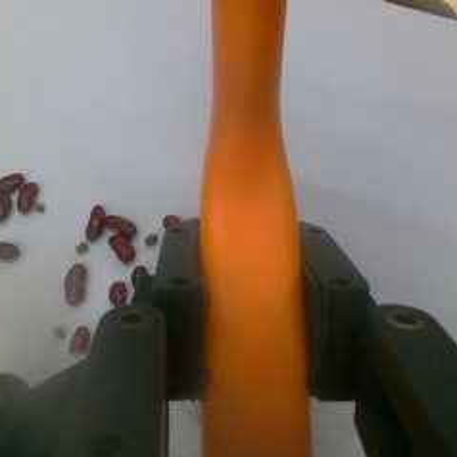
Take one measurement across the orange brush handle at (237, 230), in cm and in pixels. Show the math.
Real size ≈ 2.0 cm
Endpoints: (200, 231), (296, 229)
Size in the image = √((296 − 200)² + (231 − 229)²) = 96 px
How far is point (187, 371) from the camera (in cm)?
7.7
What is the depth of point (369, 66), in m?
0.218
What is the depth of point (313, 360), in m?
0.079
